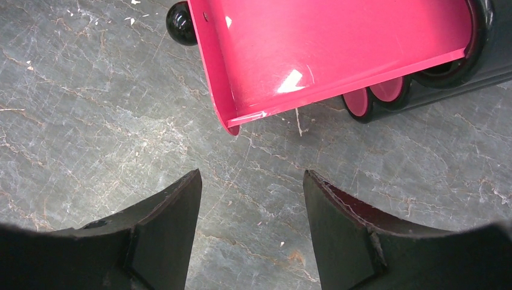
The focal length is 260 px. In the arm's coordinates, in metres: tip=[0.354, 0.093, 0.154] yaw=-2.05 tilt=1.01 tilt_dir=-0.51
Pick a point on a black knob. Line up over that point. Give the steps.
Black knob: at (178, 19)
Where the gripper would land: (248, 176)
Error right in the image ~ -0.052 m
Error up in the image ~ 0.111 m
Image right, in the arm's axes = (cos(yaw), sin(yaw)) = (cos(-2.05), sin(-2.05)) = (-0.461, -0.887)
Image up, in the arm's axes = (-sin(yaw), cos(yaw)) = (0.887, -0.461)
Move = error right * image right + error up * image up = -0.052 * (-0.461, -0.887) + 0.111 * (0.887, -0.461) = (0.122, -0.005) m
New position = tip + move = (0.354, 0.093) + (0.122, -0.005) = (0.476, 0.088) m
Length of the move = sqrt(0.122**2 + (-0.005)**2) = 0.122 m
Lined up already (within 0.02 m)? 0.122 >= 0.02, so no
